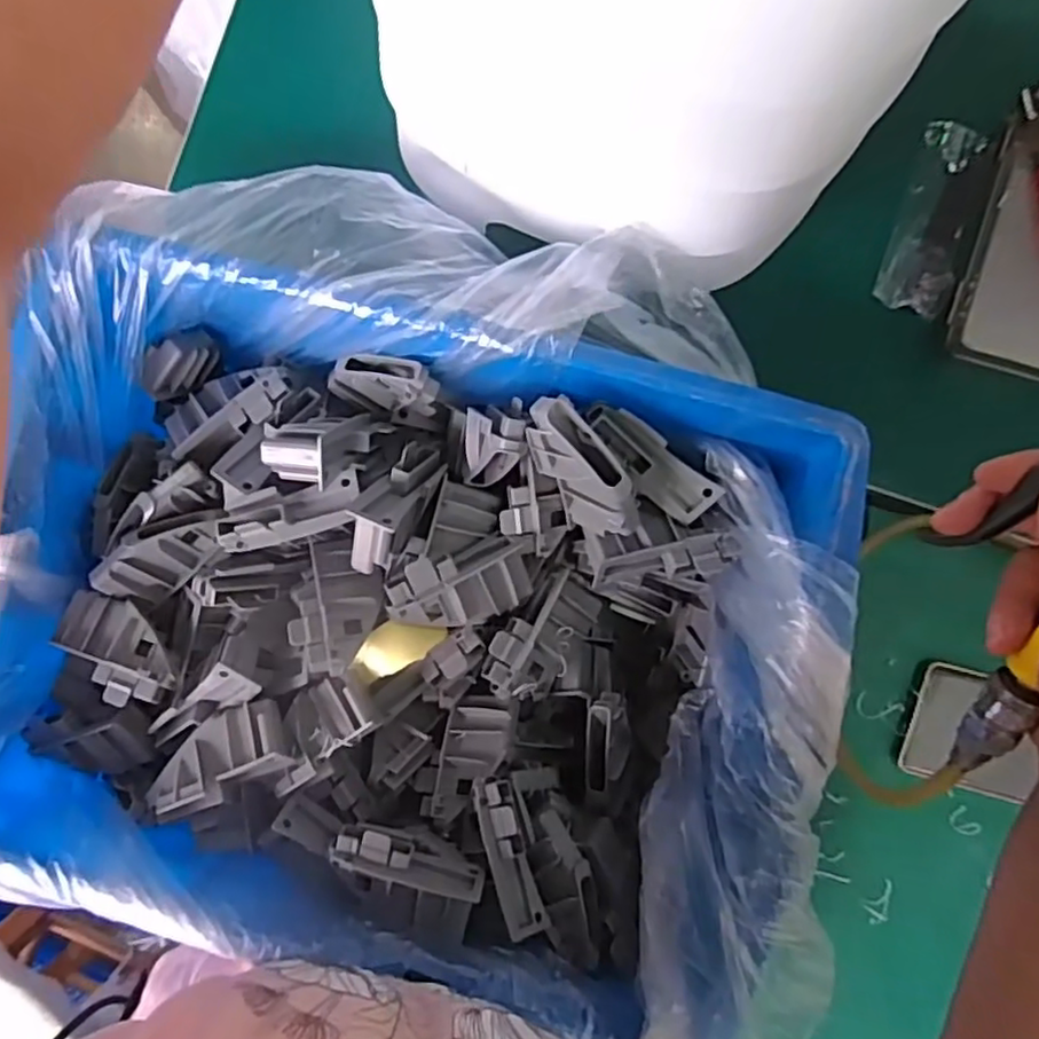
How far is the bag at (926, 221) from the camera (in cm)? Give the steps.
Edges: (965, 124), (903, 310)
Real size: about 14.7 cm
Apparent size = sqrt((965 - 903)^2 + (310 - 124)^2) = 196 px
Focal length: about 740 px
Distance = focal length * real size / apparent size = 740 * 14.7 / 196 = 55.5 cm
